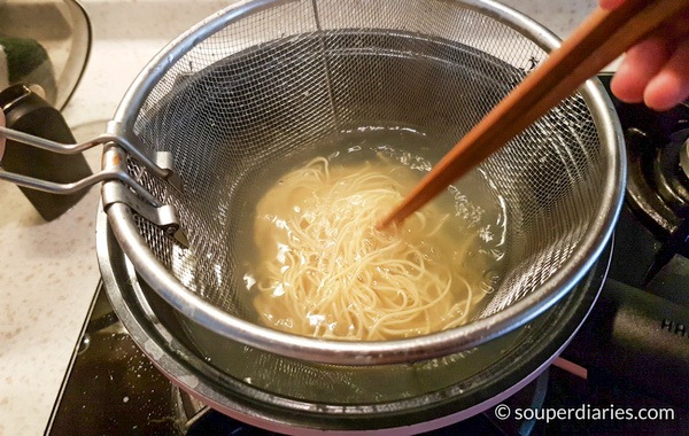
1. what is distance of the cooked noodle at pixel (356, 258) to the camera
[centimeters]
Approximately 33.7cm.
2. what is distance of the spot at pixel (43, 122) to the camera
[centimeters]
Approximately 33.0cm.
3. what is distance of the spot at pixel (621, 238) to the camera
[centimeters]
Approximately 31.5cm.
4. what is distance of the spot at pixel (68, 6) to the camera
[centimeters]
Approximately 39.4cm.
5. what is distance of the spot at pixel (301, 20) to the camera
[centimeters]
Approximately 34.8cm.
